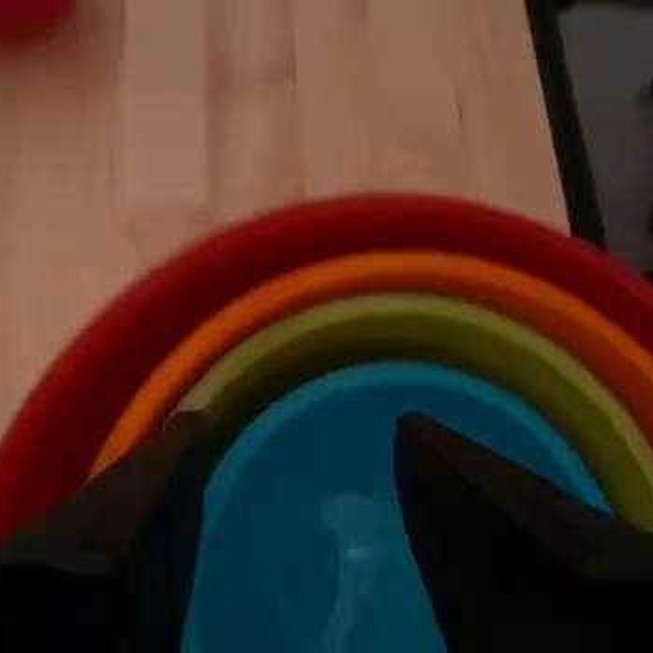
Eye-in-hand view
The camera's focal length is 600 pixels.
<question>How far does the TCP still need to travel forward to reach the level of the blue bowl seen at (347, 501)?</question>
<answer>9.2 cm ahead.</answer>
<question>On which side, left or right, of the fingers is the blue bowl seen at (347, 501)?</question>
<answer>From what I can see, right.</answer>
